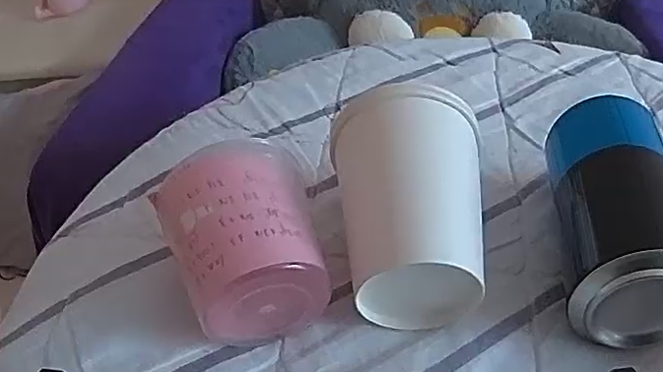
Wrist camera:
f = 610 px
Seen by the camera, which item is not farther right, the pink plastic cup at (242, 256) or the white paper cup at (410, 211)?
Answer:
the pink plastic cup
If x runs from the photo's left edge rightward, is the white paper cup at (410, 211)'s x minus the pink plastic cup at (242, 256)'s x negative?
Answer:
no
